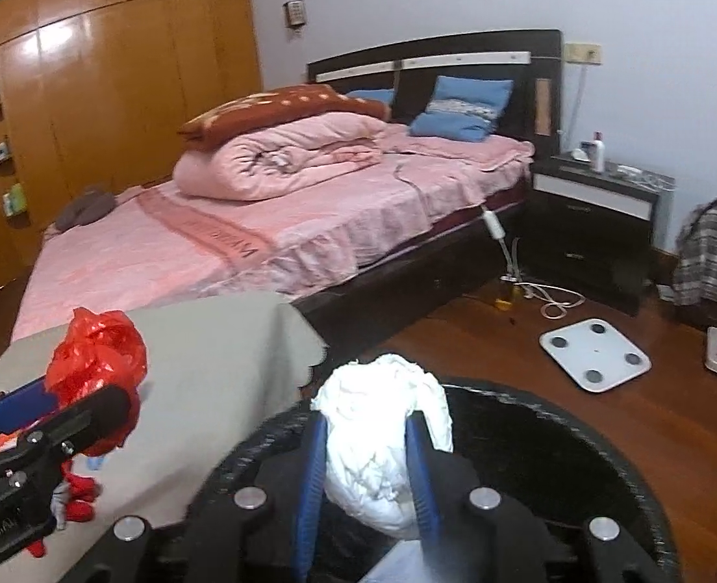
| farther item, the rolled pink quilt at (278, 160) vs the dark headboard at (428, 60) | the dark headboard |
| camera distance the dark nightstand at (590, 225) minus the white bathroom scale at (593, 352) | 0.16 m |
| depth reading for the wooden wardrobe at (71, 95) | 2.24 m |
